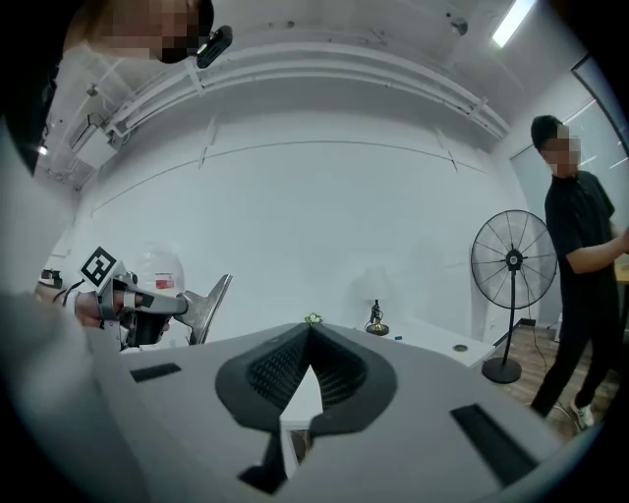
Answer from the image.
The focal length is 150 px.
Input: Depth reading at the surface at x=395, y=190?
Output: 105.7 centimetres
Input: Roughly how far is the surface at x=358, y=314 from the surface at x=233, y=224 in the actual scene?
Output: 106.6 centimetres
Input: The surface at x=355, y=308 is less than 50 centimetres from camera, true? Return a boolean.
Output: false
Input: The surface at x=349, y=188 and the surface at x=395, y=190: distance?
Output: 38.8 centimetres
Input: Estimate the distance from the camera to the surface at x=424, y=136.
Output: 121.3 centimetres
Input: Next, the distance between the surface at x=391, y=227 and the surface at x=424, y=136.
Output: 135.2 centimetres
Input: In this photo, does the surface at x=358, y=314 lie less than 49 centimetres from the point the shot was taken from? Return a boolean.
Output: false
